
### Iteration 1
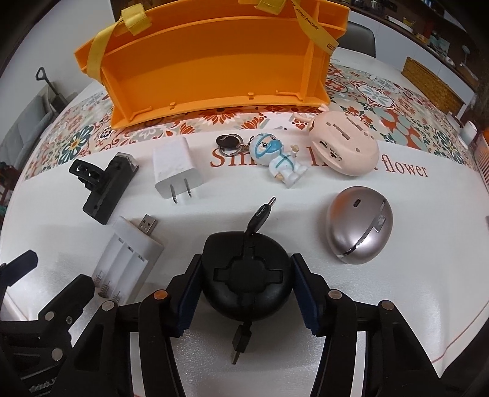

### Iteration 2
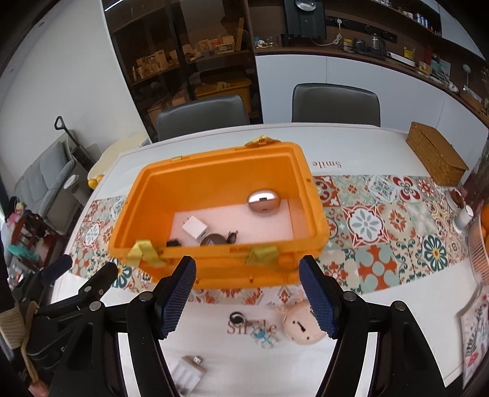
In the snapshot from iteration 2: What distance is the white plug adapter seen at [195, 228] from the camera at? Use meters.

Looks like 0.352 m.

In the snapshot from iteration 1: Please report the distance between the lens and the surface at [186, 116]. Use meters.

0.205 m from the camera.

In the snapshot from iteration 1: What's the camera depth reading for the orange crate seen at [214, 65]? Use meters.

That's 0.153 m.

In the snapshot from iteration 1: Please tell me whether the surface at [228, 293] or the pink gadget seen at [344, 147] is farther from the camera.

I'd go with the pink gadget seen at [344, 147].

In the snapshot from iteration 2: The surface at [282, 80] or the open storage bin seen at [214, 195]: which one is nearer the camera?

The open storage bin seen at [214, 195] is in front.

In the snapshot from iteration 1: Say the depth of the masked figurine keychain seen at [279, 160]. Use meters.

Close to 0.143 m.

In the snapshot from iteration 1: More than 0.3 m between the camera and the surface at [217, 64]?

no

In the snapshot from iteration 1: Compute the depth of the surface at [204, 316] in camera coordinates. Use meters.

I'd say 0.110 m.

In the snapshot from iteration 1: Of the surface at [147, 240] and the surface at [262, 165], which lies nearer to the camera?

Going with the surface at [147, 240].

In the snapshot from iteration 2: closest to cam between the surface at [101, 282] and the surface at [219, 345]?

The closer one is the surface at [101, 282].

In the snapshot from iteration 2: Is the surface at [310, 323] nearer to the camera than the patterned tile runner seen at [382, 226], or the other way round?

Going with the surface at [310, 323].

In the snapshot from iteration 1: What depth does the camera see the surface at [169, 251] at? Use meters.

Roughly 0.131 m.

